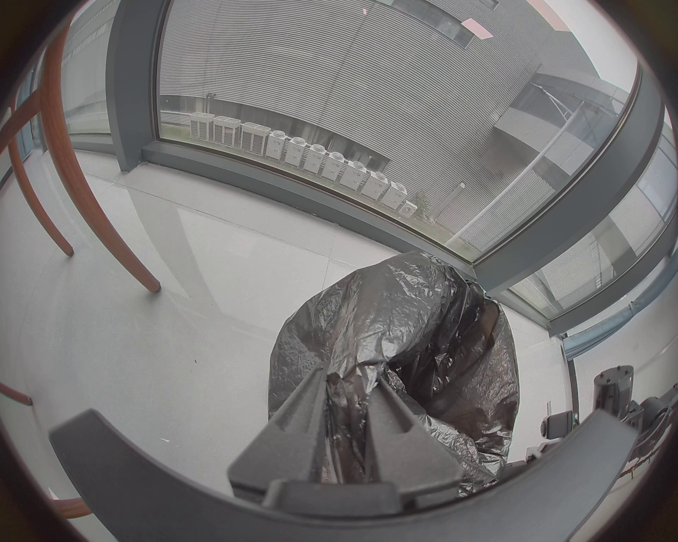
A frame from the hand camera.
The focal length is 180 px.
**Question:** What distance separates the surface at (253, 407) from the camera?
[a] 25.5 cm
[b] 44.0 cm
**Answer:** [a]

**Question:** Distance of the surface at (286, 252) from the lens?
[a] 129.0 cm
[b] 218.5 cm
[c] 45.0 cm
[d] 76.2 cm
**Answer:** [c]

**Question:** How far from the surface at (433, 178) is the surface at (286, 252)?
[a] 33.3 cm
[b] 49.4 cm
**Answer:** [b]

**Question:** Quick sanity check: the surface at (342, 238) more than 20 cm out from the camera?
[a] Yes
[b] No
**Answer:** [a]

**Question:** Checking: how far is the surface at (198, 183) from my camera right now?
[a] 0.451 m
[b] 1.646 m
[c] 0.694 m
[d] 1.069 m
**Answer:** [a]

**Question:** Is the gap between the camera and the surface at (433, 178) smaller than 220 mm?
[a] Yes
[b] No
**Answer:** [b]

